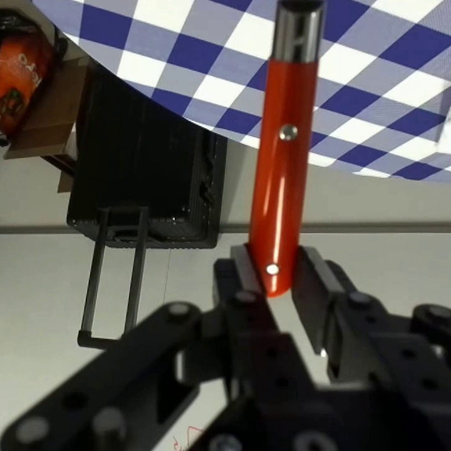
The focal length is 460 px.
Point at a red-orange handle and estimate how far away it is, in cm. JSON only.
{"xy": [278, 199], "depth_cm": 15.0}
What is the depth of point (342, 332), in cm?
11.8
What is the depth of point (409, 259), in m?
1.212
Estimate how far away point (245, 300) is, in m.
0.126
